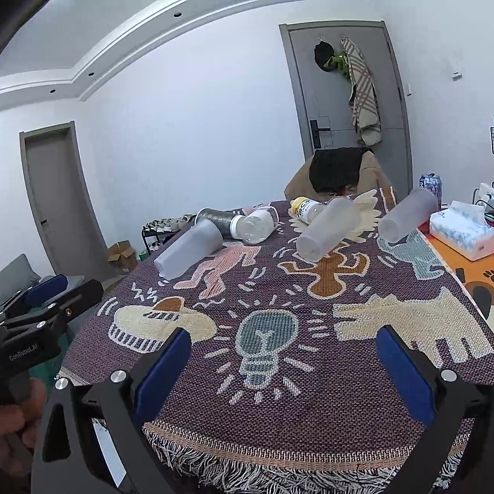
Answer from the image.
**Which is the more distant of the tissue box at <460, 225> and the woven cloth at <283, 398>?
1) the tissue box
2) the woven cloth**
1) the tissue box

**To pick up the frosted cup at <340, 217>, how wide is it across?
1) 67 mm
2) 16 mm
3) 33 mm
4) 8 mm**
1) 67 mm

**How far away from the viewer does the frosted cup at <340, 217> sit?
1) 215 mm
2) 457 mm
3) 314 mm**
2) 457 mm

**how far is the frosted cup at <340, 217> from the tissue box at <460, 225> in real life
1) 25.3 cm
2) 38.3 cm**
1) 25.3 cm

